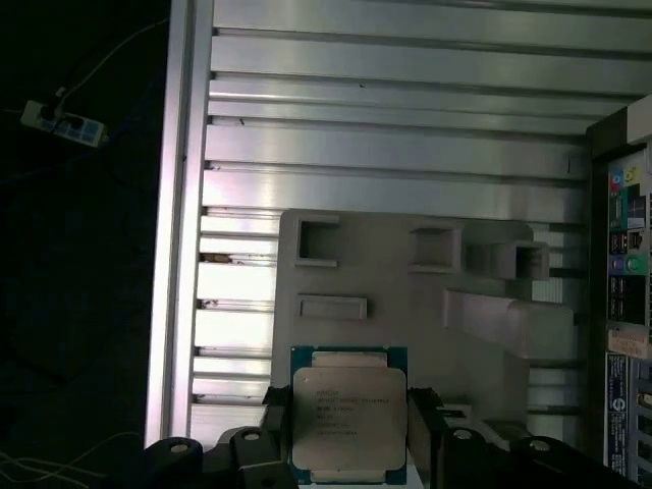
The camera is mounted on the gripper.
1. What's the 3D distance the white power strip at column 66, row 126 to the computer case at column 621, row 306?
The segment joining the white power strip at column 66, row 126 and the computer case at column 621, row 306 has a length of 1.346 metres.
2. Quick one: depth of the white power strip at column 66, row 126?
Measured from the camera, the white power strip at column 66, row 126 is 1.148 metres away.
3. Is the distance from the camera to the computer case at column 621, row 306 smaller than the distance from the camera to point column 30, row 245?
yes
